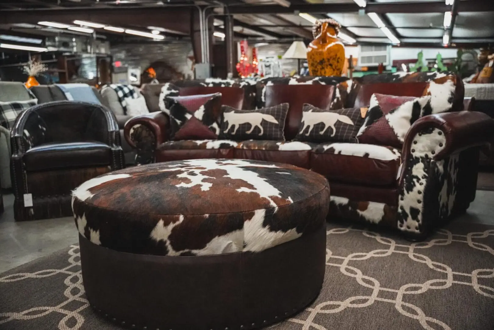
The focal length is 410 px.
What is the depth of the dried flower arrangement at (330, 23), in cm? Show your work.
Edge pixels: (312, 29), (341, 26)
Physical size ≈ 23.9 cm
Size in the image = sqrt((341 - 312)^2 + (29 - 26)^2) = 29 px
Distance from the camera = focal length * physical size / size in the image = 410 * 23.9 / 29 = 337.9 cm
